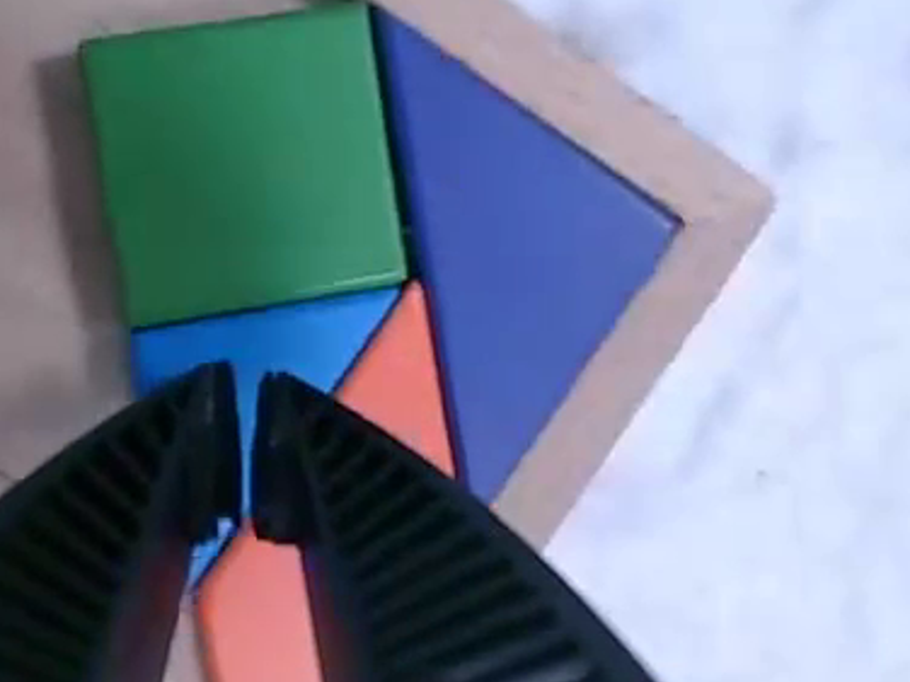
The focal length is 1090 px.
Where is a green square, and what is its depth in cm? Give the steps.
Position in the image: (238, 129)
Endpoints: (104, 185), (386, 138)
Size in pixels = sqrt((386 - 104)^2 + (185 - 138)^2) = 286 px
True size ≈ 3.5 cm
Depth = focal length * true size / size in pixels = 1090 * 3.5 / 286 = 13.3 cm
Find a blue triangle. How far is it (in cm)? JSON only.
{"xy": [533, 243], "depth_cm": 13.6}
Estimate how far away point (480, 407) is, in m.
0.136
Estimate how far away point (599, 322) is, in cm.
13.7
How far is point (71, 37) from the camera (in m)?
0.138
